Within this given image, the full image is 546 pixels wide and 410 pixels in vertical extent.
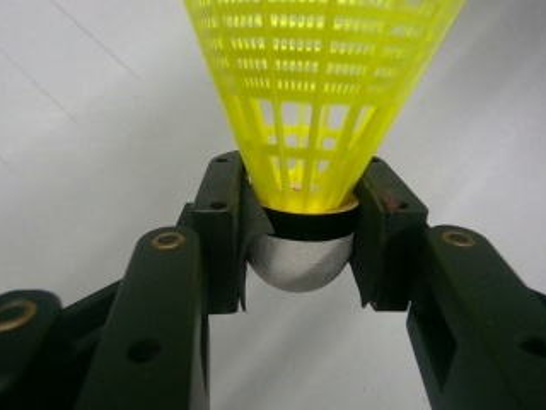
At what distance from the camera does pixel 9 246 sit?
137 millimetres

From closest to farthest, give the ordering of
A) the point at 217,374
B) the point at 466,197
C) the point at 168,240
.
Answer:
the point at 168,240
the point at 217,374
the point at 466,197

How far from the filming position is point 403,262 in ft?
0.26

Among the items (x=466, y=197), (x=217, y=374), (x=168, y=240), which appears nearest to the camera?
(x=168, y=240)

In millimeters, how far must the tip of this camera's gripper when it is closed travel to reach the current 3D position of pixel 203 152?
60

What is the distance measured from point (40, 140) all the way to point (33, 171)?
0.043 feet

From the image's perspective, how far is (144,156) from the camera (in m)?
0.15

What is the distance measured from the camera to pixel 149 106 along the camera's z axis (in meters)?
0.16

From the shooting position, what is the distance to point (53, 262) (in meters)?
0.14

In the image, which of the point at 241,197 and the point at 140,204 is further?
the point at 140,204

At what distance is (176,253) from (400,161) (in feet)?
0.40

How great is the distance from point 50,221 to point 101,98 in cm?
5.4

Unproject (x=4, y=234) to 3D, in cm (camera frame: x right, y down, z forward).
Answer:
(-10.1, 1.1, 13.8)

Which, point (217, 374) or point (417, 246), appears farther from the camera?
point (217, 374)

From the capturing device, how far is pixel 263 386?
0.14 m

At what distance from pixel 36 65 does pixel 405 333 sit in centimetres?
18.7

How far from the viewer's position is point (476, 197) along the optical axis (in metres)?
0.16

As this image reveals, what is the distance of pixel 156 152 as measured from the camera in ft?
0.50

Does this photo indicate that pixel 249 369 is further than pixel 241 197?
Yes

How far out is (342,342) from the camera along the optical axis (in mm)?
143

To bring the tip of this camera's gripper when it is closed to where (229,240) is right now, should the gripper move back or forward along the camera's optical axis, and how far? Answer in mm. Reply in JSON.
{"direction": "back", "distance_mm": 28}

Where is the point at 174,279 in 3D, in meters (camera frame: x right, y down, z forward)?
(-0.017, 0.013, 0.063)

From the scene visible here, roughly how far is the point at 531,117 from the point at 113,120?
192 millimetres

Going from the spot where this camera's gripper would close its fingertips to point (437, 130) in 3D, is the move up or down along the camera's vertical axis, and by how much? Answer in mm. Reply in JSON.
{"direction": "up", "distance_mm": 30}

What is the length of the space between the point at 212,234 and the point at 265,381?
82mm

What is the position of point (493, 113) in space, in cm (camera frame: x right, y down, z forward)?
(10.5, -4.3, 17.5)

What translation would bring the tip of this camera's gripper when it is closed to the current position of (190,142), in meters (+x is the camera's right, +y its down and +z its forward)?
(-0.040, -0.021, 0.047)
